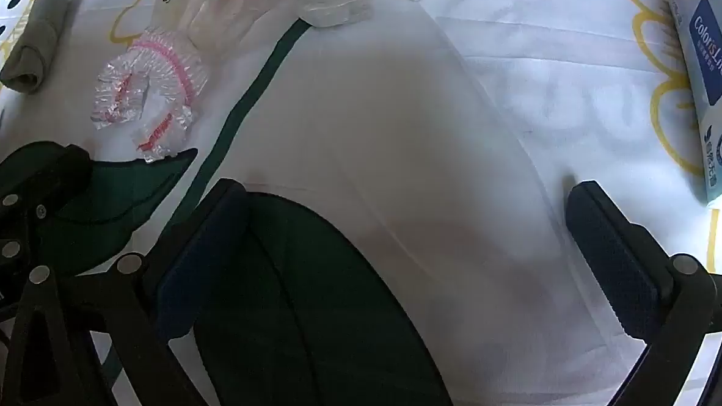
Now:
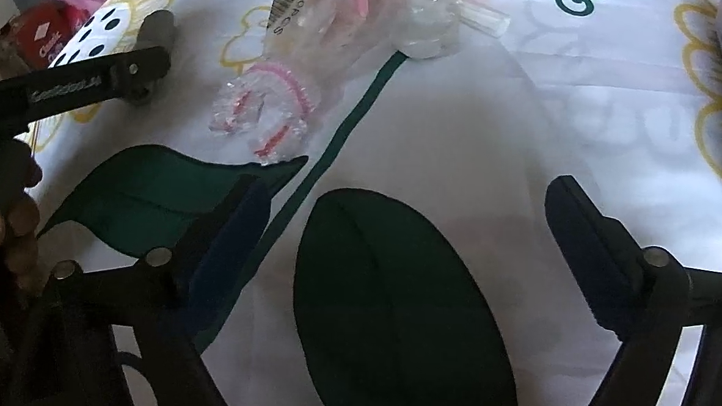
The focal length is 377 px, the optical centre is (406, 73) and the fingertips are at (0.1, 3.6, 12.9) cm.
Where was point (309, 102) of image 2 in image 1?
[193, 83]
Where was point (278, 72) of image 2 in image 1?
[159, 49]
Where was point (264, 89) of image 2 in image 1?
[146, 70]
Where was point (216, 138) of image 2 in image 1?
[99, 131]
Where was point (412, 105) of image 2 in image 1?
[314, 83]
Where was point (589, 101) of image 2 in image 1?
[528, 76]
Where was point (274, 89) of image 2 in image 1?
[155, 69]
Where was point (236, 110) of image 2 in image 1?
[118, 97]
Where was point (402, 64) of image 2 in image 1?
[304, 34]
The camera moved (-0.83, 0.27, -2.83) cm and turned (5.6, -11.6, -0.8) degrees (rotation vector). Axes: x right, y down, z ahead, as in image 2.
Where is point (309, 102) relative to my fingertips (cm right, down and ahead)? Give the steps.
In image 1: (193, 83)
Lens distortion: too large to triangulate
Depth ≈ 16.3 cm
Right of the camera = (x − centre x) × depth ÷ focal length = (309 − 406) × 16.3 ÷ 377 = -4.2 cm
Down from the camera = (y − centre y) × depth ÷ focal length = (102 − 73) × 16.3 ÷ 377 = 1.3 cm
From the fingertips = (right, down, depth) − fingertips = (-4.2, 1.3, 16.3) − (0.1, 3.6, 12.9) = (-4.3, -2.3, 3.4) cm
Between the fingers? no
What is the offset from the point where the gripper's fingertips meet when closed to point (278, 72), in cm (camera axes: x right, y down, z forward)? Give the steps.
In image 1: (159, 49)
Lens distortion: too large to triangulate
Depth ≈ 16.3 cm
Right of the camera ≈ -5.8 cm
Down from the camera ≈ -0.1 cm
From the fingertips = (right, down, depth) − fingertips = (-5.8, -0.1, 16.3) − (0.1, 3.6, 12.9) = (-5.9, -3.7, 3.4) cm
Between the fingers? no
